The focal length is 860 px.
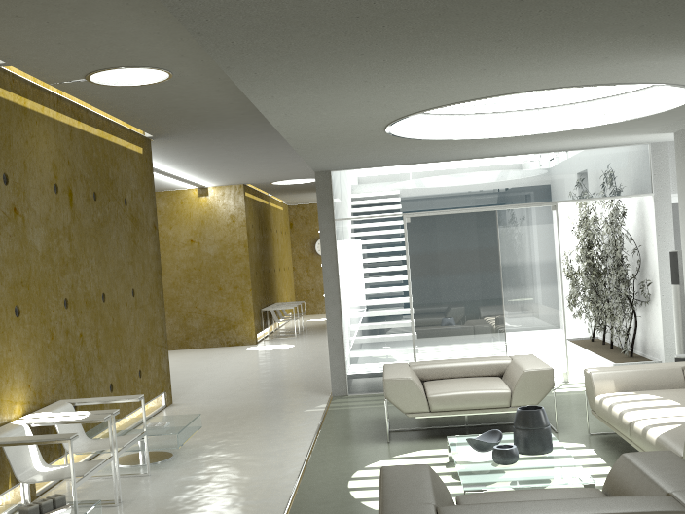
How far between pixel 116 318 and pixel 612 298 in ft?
19.6

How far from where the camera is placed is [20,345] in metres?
6.45

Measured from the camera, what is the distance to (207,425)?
9.01 meters

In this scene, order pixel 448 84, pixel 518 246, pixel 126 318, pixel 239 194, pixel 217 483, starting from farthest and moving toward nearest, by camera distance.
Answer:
pixel 239 194
pixel 518 246
pixel 126 318
pixel 217 483
pixel 448 84

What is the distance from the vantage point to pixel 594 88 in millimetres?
7719

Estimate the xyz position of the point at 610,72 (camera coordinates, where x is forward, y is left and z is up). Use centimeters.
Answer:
(557, -170, 117)

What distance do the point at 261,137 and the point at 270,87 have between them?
20.6ft

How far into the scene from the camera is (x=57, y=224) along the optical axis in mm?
7400

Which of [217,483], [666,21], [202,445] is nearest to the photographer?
[666,21]

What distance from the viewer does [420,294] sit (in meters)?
10.3

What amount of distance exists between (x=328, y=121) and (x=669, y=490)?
382 centimetres

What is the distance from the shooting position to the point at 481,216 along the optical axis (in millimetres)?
10213

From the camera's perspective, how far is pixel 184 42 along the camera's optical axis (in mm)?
6241

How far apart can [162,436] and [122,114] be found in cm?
335

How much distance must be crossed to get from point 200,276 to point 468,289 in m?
8.63

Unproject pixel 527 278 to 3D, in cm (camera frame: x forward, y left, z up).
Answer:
(1019, -217, -26)

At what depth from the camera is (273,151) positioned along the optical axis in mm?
12826

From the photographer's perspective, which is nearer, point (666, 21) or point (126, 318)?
point (666, 21)

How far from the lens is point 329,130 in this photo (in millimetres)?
7077

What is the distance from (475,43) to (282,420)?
18.1 ft

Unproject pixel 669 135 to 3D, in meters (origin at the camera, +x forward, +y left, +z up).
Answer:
(9.57, -3.56, 1.31)

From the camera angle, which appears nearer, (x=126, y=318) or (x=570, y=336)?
(x=126, y=318)

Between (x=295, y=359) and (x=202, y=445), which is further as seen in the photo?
(x=295, y=359)
